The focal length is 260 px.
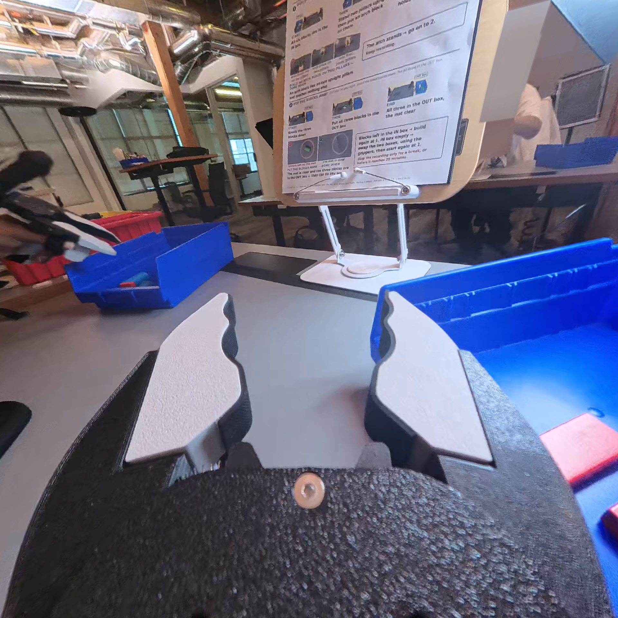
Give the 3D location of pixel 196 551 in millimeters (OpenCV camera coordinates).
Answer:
(-18, 40, 42)

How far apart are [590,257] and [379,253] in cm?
228.0

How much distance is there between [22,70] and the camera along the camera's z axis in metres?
4.152

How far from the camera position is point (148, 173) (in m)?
3.274

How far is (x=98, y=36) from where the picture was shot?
12.177ft

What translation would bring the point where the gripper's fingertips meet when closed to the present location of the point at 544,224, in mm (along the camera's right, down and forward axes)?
(1487, -524, 1496)

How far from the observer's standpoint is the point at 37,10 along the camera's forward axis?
309.5cm

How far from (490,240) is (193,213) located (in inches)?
133.16

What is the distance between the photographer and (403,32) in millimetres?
333

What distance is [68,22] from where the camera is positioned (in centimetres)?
381.8

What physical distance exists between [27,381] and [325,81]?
0.619 m

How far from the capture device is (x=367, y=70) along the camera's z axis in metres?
0.366

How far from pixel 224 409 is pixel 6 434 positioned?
14.41 inches

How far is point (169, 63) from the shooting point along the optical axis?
11.979 feet

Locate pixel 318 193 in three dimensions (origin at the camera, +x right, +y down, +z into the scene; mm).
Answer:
(16, -191, 428)

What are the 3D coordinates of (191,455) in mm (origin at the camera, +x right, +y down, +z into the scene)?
(-27, 34, 61)

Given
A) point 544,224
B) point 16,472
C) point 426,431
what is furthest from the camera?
point 544,224

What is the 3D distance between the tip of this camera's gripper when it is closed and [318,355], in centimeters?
19.3

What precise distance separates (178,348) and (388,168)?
0.391 m

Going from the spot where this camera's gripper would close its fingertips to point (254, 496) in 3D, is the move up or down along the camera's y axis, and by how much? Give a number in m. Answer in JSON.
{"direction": "down", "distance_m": 0.043}

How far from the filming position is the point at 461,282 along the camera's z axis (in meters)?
0.250

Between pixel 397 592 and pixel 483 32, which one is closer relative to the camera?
pixel 397 592

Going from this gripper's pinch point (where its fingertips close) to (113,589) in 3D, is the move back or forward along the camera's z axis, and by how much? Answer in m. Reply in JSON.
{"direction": "back", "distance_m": 0.106}

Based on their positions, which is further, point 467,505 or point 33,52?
point 33,52

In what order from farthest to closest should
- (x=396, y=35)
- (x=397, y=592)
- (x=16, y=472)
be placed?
(x=396, y=35)
(x=16, y=472)
(x=397, y=592)

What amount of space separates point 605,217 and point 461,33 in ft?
6.213

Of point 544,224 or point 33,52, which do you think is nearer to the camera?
point 544,224
